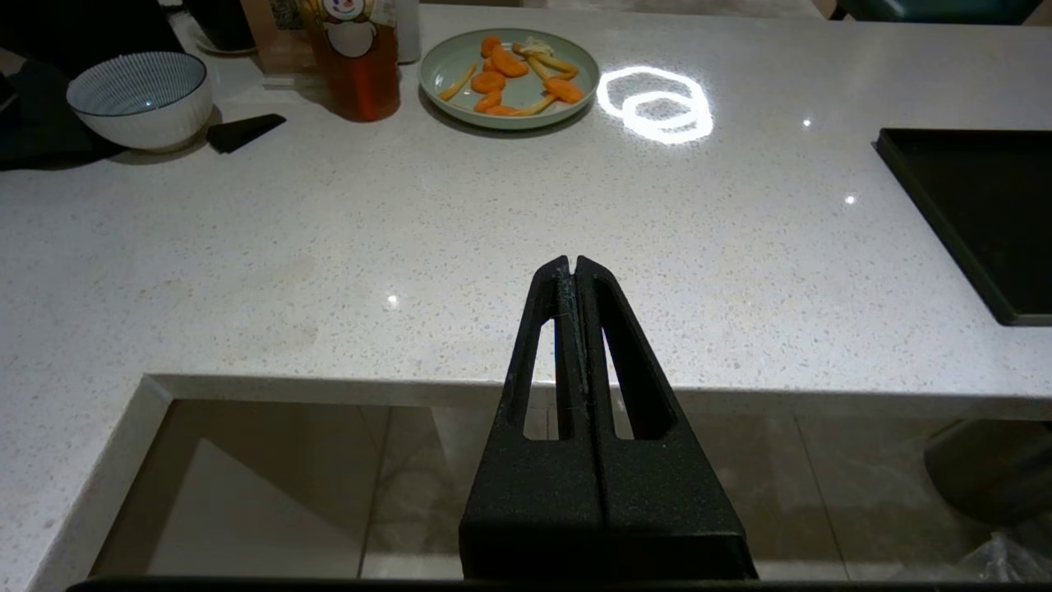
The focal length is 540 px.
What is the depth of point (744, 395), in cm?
37.5
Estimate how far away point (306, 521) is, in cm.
71.1
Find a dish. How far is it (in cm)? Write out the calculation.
Pixel: (450, 58)
Edges: (420, 79), (597, 79)
Apparent span = 597 - 420 = 177 px
Actual span ≈ 19.8 cm
Depth = focal length × actual span / apparent span = 540 × 19.8 / 177 = 60.4 cm
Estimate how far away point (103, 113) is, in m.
0.490
